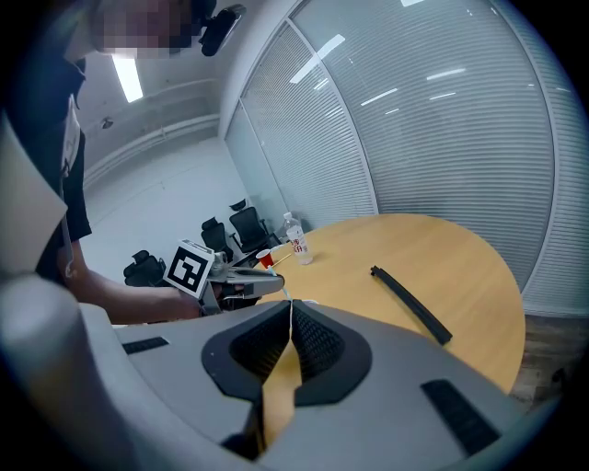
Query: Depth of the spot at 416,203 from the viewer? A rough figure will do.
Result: 0.6m
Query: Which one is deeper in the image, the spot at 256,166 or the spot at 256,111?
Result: The spot at 256,166
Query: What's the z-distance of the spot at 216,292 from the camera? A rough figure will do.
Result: 0.2m
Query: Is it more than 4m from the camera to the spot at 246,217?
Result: No
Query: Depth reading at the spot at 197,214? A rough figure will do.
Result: 2.2m
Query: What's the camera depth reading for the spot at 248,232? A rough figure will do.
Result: 2.5m
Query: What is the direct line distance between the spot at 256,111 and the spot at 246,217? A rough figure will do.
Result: 1.7m
